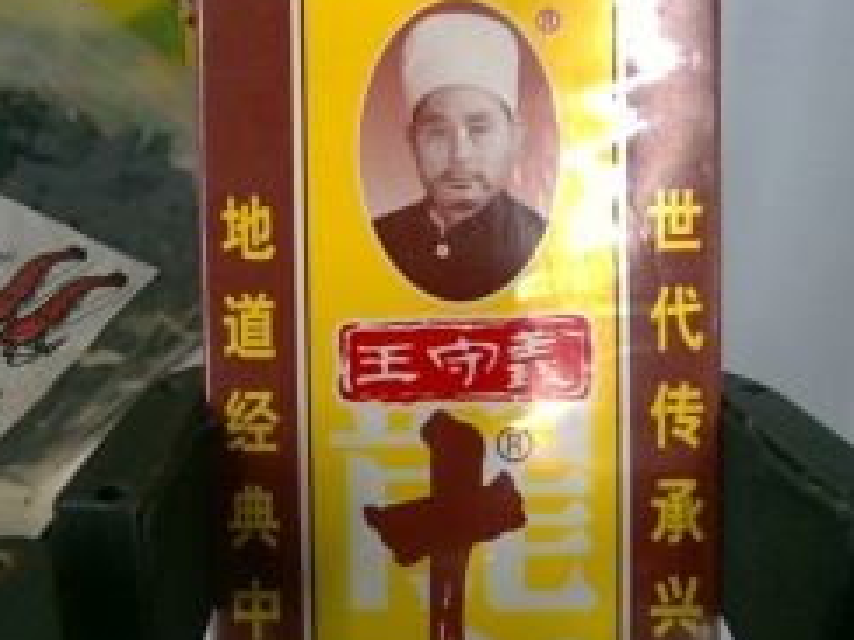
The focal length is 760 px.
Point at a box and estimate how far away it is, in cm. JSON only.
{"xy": [456, 389], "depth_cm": 7.9}
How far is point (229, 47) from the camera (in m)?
0.08
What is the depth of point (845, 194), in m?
0.22
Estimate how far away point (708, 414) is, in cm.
7.8
